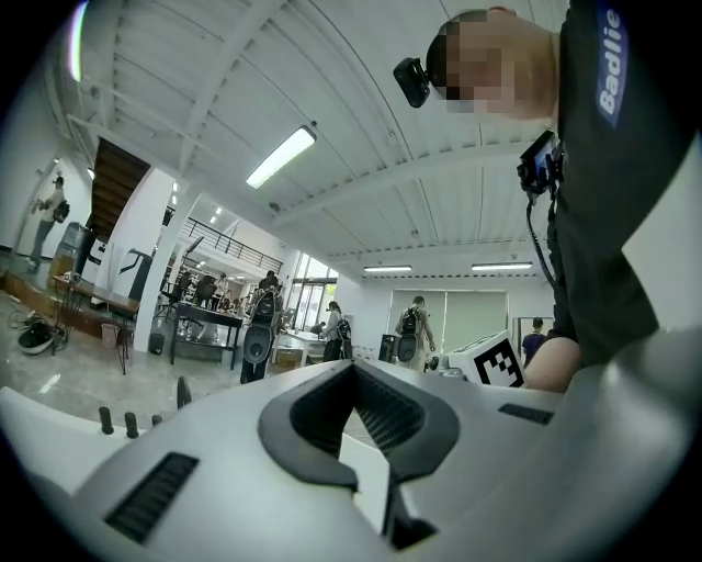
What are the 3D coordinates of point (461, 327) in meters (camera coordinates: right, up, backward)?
(3.158, -1.357, -4.199)

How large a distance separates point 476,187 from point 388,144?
118.0 cm

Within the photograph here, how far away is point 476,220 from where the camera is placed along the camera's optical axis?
208.8cm

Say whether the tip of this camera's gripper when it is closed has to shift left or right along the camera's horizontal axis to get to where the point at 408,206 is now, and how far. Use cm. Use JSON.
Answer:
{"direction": "right", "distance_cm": 81.7}

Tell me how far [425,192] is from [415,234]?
1.01 m

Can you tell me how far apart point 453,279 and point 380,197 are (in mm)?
3599

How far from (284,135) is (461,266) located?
429.6 centimetres

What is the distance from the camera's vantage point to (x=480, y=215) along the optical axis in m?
1.98

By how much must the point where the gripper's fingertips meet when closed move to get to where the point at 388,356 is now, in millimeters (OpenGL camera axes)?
(1021, -2065, -4243)

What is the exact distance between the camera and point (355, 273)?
16.992ft

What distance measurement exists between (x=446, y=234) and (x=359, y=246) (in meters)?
1.90

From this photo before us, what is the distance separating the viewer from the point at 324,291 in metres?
5.54

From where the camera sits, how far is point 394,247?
351.2 centimetres

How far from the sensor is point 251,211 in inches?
110.97

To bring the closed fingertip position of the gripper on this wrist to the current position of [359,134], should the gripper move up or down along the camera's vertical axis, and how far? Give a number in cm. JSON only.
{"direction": "up", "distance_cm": 153.6}

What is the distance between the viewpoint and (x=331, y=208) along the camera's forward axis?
260.9cm

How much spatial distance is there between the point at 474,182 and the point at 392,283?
390.0 cm

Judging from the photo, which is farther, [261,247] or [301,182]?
[261,247]

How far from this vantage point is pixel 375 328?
5123 mm

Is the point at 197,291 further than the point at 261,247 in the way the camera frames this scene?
No

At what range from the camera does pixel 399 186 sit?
6.279 ft

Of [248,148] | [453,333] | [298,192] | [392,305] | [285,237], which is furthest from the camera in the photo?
[392,305]

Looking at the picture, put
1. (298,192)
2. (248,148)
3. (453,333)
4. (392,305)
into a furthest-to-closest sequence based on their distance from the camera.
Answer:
(392,305) → (453,333) → (298,192) → (248,148)

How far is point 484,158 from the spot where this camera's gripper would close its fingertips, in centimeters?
201.2

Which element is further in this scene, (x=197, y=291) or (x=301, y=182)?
(x=197, y=291)

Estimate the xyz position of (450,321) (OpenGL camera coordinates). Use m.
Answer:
(2.885, -1.184, -4.386)

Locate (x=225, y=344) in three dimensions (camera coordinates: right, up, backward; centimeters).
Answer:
(-218.5, -109.3, -234.5)
